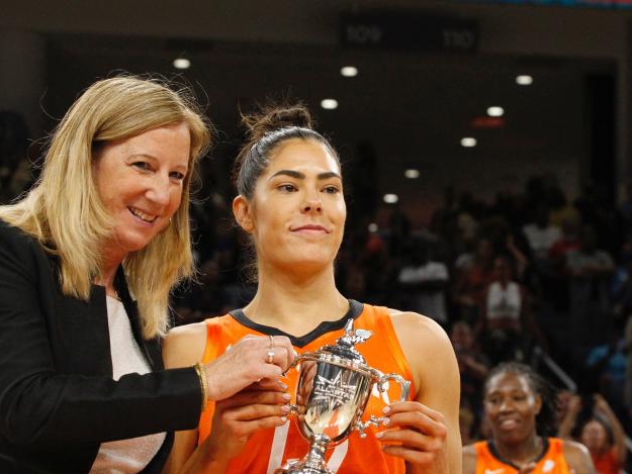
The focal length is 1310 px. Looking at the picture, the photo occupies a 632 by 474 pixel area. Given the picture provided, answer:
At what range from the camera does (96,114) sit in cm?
252

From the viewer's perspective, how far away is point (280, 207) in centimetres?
290

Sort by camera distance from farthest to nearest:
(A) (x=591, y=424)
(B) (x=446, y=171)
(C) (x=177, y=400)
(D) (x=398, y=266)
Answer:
(B) (x=446, y=171), (D) (x=398, y=266), (A) (x=591, y=424), (C) (x=177, y=400)

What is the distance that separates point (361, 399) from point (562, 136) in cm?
1816

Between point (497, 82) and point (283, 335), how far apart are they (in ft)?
50.9

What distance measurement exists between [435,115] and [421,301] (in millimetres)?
7406

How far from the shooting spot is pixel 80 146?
2.49 metres

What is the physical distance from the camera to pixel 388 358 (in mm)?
2828

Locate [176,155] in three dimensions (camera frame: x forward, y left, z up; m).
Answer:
(2.59, 0.28, 0.16)

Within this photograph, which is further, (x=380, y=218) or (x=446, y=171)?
(x=446, y=171)

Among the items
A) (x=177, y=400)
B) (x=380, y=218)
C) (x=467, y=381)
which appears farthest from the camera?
(x=380, y=218)

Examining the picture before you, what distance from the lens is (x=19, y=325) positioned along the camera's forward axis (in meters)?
2.29

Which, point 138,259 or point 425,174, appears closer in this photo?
point 138,259

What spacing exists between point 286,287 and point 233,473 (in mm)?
438

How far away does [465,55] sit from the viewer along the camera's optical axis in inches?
647

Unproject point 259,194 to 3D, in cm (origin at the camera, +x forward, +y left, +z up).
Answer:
(297, 13, 10)

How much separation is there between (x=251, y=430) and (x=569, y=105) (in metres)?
17.1

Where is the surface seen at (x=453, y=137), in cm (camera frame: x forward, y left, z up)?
(2076, -218, 157)

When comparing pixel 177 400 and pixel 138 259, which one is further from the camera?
pixel 138 259

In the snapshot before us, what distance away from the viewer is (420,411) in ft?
8.20

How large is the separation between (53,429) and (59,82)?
15.8 m

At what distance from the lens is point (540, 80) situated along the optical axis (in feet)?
58.7

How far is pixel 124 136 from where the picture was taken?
8.28 feet
